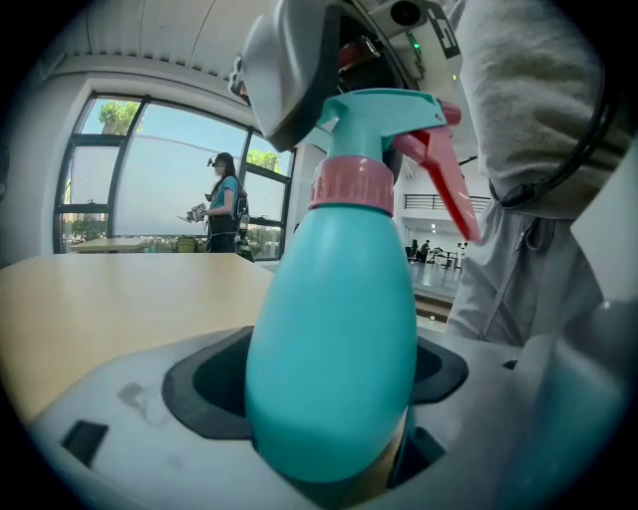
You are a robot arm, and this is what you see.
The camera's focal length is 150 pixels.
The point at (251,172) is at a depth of 207.1 centimeters.
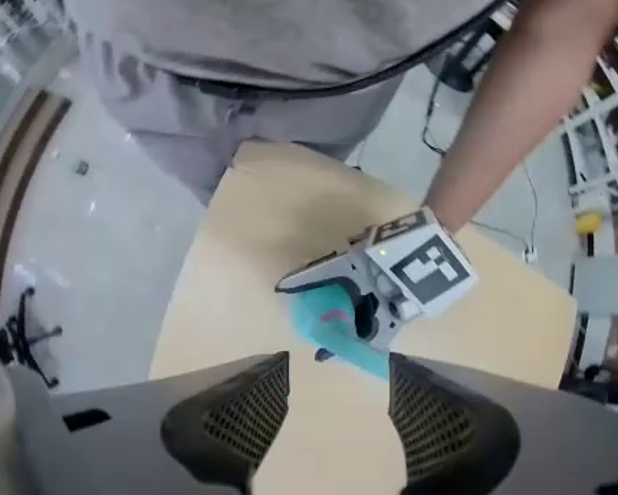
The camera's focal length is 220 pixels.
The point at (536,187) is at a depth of 143.5 centimeters.
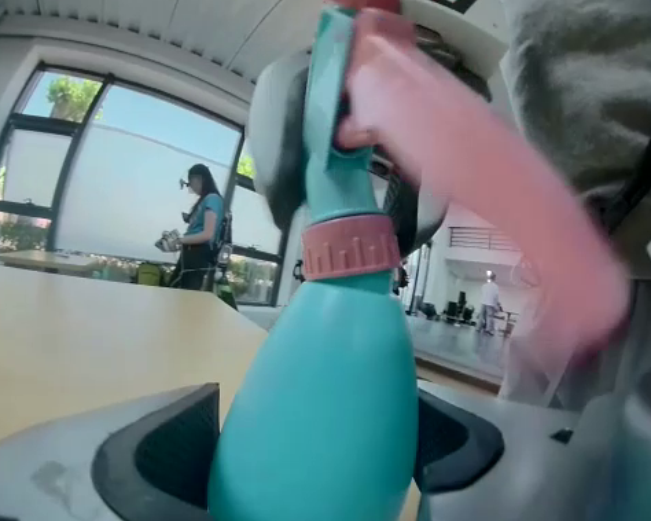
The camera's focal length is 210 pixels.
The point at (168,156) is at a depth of 172.3 centimeters.
